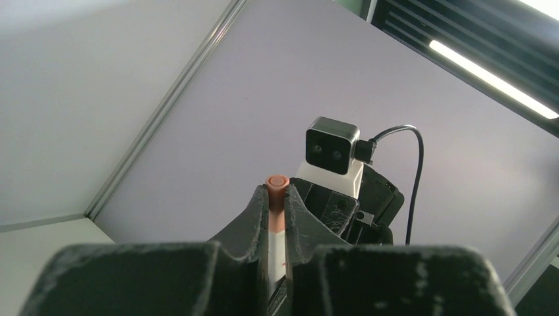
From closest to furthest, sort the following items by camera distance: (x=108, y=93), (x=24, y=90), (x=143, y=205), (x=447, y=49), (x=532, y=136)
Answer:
1. (x=24, y=90)
2. (x=108, y=93)
3. (x=532, y=136)
4. (x=143, y=205)
5. (x=447, y=49)

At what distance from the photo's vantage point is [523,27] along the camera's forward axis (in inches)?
74.14

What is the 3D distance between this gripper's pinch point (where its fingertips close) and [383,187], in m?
0.182

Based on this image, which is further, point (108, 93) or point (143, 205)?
point (143, 205)

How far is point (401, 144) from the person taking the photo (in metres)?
0.754

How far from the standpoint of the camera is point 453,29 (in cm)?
228.8

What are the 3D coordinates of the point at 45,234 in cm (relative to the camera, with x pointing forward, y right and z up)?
(67.2, -56.6, -18.0)

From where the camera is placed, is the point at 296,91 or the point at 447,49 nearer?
the point at 296,91

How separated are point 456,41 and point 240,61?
232.8 centimetres

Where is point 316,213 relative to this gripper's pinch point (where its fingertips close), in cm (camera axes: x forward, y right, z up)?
(7.8, 3.0, -2.6)

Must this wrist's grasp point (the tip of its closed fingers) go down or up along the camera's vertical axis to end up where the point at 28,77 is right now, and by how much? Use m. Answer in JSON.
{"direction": "up", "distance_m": 0.162}

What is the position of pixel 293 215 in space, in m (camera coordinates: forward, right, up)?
(0.102, 0.004, -0.020)

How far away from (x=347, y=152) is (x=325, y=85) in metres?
0.600

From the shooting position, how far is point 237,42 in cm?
83.9

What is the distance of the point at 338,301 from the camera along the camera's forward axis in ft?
0.107

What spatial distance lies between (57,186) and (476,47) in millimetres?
2837

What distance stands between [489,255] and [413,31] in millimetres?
2501

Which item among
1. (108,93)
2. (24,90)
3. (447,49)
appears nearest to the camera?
(24,90)

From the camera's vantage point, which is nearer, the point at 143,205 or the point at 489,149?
the point at 489,149

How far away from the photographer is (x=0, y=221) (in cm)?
61.9

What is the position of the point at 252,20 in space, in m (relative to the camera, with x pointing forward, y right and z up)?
(0.834, -0.083, 0.412)

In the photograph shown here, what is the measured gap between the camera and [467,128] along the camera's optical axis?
0.730 meters

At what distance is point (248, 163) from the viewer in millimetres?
818

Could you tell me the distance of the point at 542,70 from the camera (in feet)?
6.724

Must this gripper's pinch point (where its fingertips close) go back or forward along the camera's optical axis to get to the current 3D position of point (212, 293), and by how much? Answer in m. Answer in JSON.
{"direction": "back", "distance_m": 0.113}

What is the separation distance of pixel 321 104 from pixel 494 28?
6.744ft

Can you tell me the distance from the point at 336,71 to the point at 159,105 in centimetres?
52.7
